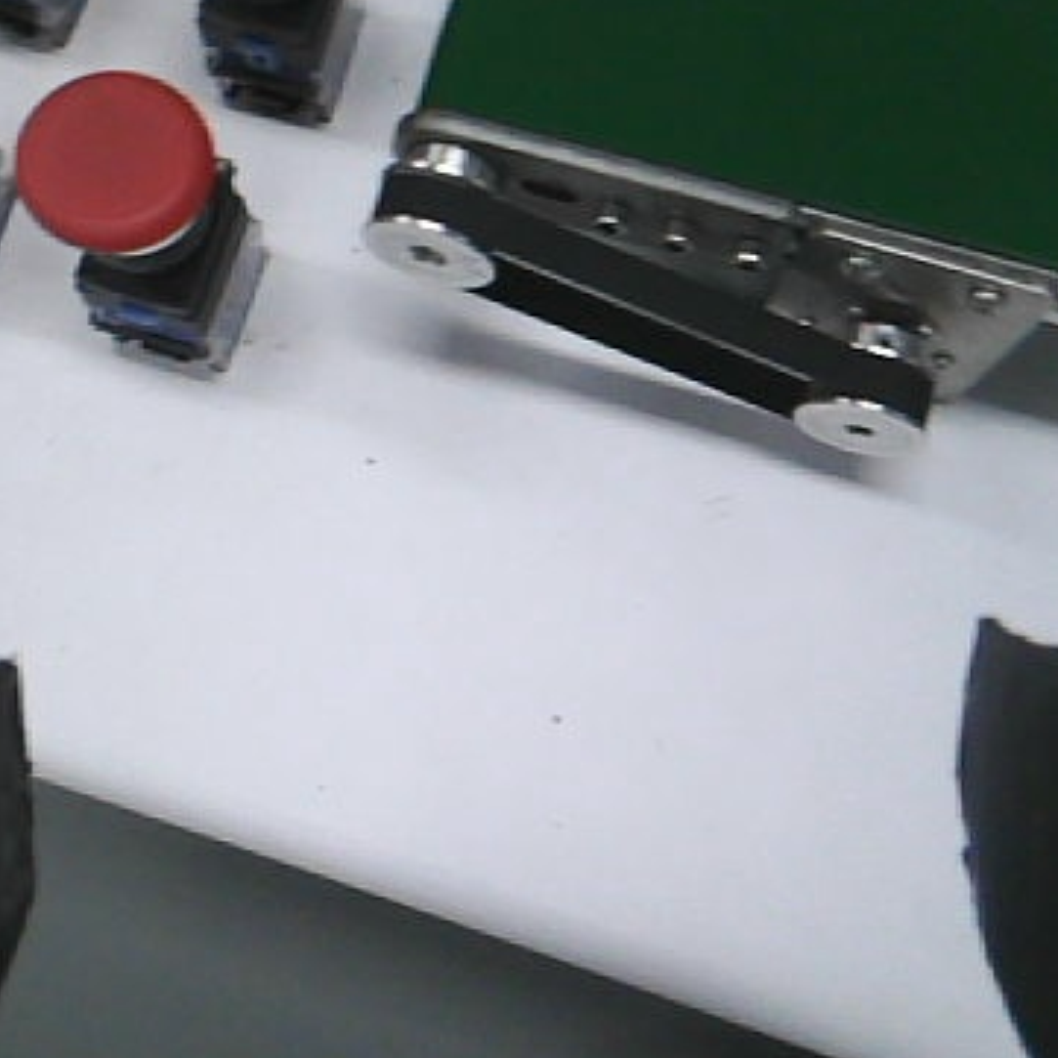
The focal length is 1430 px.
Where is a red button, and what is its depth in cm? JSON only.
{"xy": [118, 171], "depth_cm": 27.5}
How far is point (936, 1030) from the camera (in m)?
0.297
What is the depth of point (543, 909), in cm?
30.4
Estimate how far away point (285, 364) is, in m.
0.342
